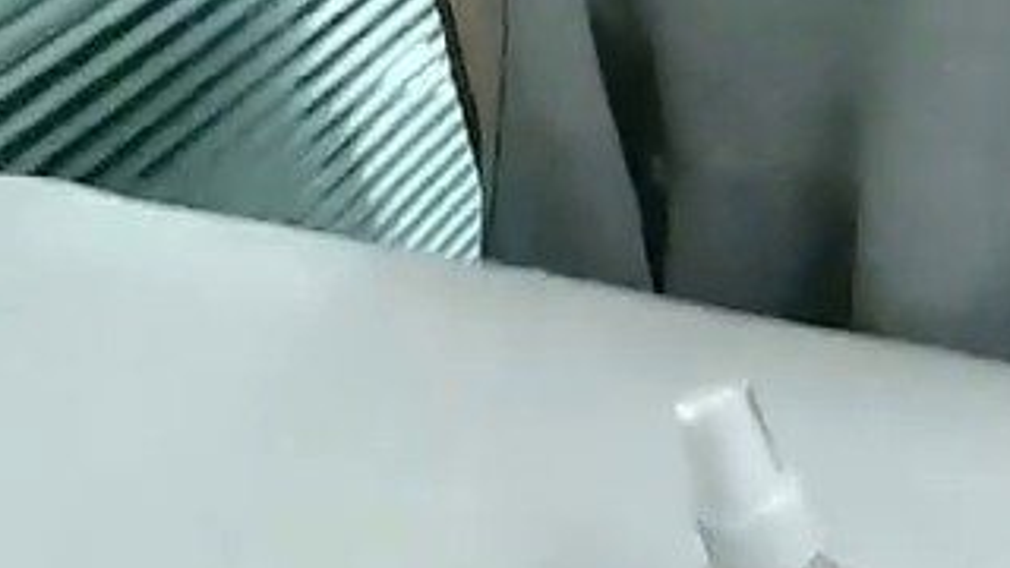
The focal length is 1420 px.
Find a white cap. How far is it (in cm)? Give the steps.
Location: (755, 519)
Opposite edges: (697, 506), (793, 474)
Span in pixels = sqrt((793 - 697)**2 + (506 - 474)**2) = 101 px
Real span ~ 2.0 cm
Distance from the camera = focal length * real span / span in pixels = 1420 * 2.0 / 101 = 28.1 cm
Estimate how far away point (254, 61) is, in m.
0.991
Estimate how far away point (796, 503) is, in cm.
29.0
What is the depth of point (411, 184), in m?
1.169
